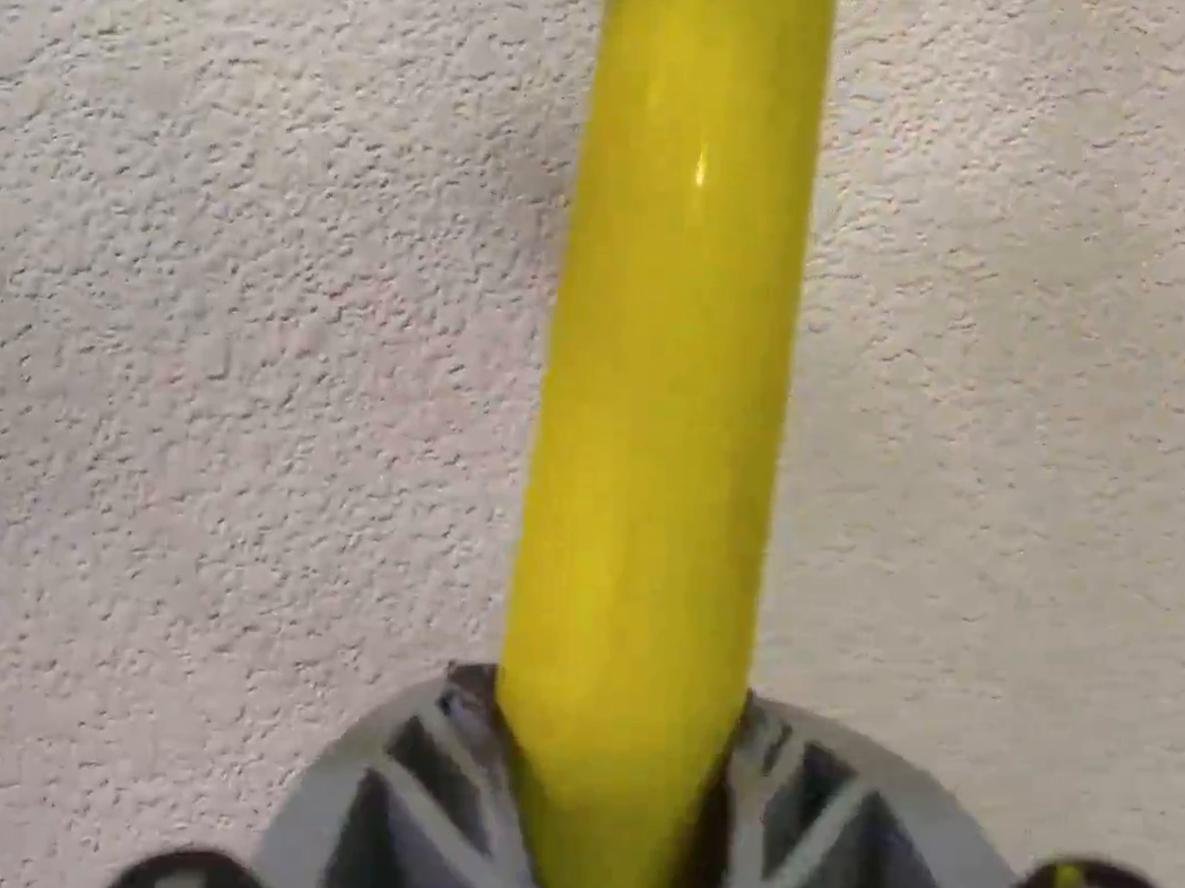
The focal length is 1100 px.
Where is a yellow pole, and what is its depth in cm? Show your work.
Position in the image: (632, 609)
Edges: (558, 301), (793, 336)
Span in the image = sqrt((793 - 558)**2 + (336 - 301)**2) = 238 px
True span ~ 2.4 cm
Distance = focal length * true span / span in the image = 1100 * 2.4 / 238 = 11.1 cm
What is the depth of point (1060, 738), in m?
0.235
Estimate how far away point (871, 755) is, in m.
0.100
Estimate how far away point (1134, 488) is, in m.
0.235
